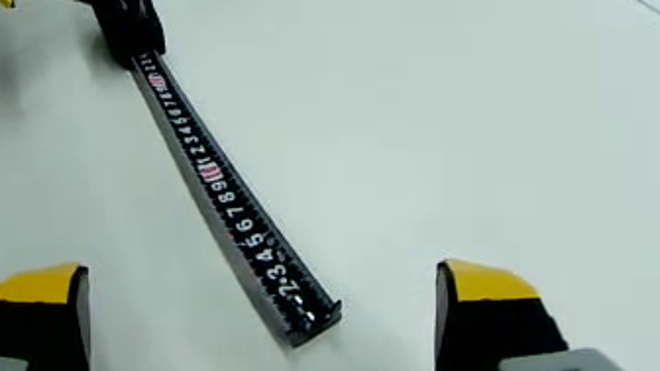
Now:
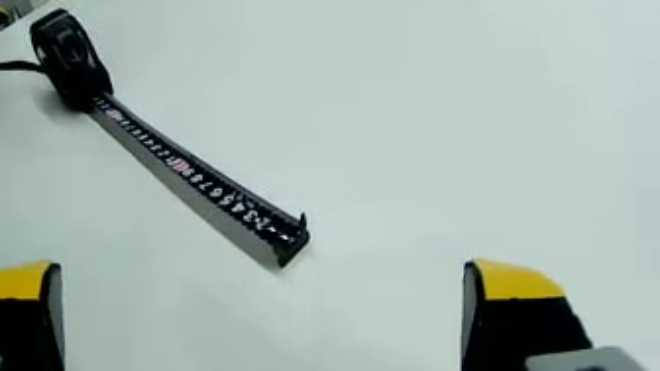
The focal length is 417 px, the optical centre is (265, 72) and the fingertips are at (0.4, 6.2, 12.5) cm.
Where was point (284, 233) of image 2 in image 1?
[312, 311]
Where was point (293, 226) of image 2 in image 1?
[325, 306]
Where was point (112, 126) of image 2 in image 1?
[150, 95]
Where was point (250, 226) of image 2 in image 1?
[271, 285]
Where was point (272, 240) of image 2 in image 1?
[293, 314]
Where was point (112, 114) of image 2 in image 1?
[155, 81]
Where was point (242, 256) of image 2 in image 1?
[251, 309]
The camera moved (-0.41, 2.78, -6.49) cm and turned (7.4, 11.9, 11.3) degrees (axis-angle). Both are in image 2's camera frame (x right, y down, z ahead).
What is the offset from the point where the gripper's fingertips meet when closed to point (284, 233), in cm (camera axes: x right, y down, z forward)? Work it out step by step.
Same point in image 1: (312, 311)
Lens distortion: too large to triangulate
Estimated depth ≈ 20.5 cm
Right of the camera ≈ 1.0 cm
Down from the camera ≈ 8.4 cm
Offset = (right, down, depth) - fingertips = (1.0, 8.4, 20.5) - (0.4, 6.2, 12.5) = (0.6, 2.2, 8.0) cm
If I closed now, would that point be between the fingertips? no
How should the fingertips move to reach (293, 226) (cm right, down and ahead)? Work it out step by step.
Same point in image 1: (325, 306)
Lens distortion: too large to triangulate
Estimated depth ≈ 20.7 cm
Right of the camera ≈ 1.5 cm
Down from the camera ≈ 8.1 cm
Offset = (right, down, depth) - fingertips = (1.5, 8.1, 20.7) - (0.4, 6.2, 12.5) = (1.1, 1.9, 8.2) cm
If I closed now, would that point be between the fingertips? no
